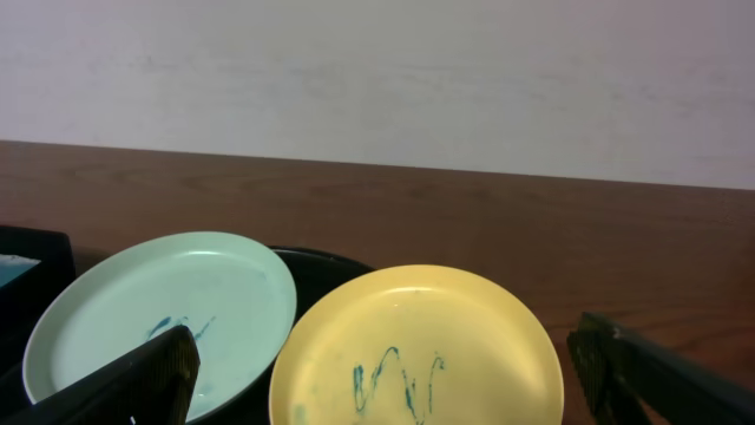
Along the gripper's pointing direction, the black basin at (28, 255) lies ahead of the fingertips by 24.5 cm.
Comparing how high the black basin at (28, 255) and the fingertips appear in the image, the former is higher.
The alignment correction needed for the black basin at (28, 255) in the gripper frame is 34.0 cm to the left and 12.3 cm down.
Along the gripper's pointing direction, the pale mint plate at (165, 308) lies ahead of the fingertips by 17.9 cm.
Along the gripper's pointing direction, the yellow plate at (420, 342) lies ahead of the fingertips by 15.1 cm.
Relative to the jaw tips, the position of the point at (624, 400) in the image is lower.
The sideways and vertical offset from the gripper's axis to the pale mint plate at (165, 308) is 17.3 cm to the left and 13.3 cm down.
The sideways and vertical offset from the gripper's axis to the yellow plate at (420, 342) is 3.4 cm to the right and 14.0 cm down.
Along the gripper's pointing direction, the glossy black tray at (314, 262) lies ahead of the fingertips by 24.7 cm.
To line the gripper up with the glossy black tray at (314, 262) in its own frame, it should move 6.0 cm to the left and 13.0 cm down.
